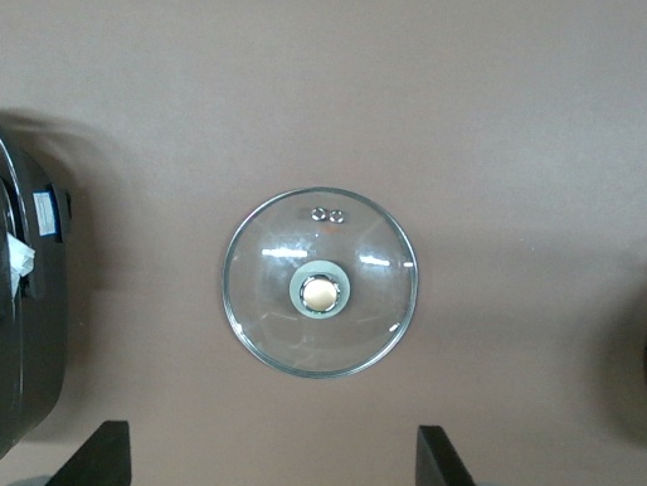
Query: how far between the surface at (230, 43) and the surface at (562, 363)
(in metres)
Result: roughly 0.57 m
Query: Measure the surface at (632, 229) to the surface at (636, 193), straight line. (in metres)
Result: roughly 0.04 m
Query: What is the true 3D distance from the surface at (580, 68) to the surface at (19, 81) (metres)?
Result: roughly 0.66 m
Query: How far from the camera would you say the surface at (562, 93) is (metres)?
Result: roughly 0.59 m
